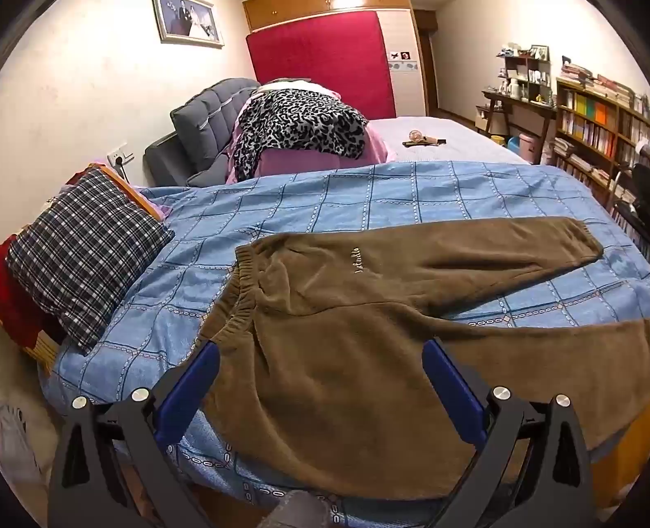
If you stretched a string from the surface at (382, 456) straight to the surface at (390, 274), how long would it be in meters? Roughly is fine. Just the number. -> 0.30
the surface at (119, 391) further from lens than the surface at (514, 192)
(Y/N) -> N
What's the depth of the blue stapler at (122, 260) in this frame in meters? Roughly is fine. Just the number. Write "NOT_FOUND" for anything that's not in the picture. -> NOT_FOUND
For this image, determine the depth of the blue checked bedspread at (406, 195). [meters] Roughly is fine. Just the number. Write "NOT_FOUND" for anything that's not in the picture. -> 0.65
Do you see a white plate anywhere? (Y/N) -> N
